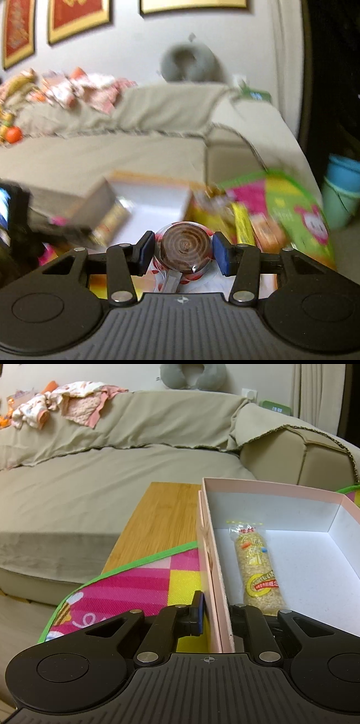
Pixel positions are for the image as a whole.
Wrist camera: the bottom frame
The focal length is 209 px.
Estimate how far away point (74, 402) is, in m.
0.643
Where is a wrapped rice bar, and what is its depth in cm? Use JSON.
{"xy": [256, 569], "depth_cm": 17.7}
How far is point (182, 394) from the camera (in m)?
0.729
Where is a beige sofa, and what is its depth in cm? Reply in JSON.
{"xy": [97, 480], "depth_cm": 51.4}
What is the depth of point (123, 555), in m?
0.218
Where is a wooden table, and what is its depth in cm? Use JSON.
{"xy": [163, 519], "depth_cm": 28.1}
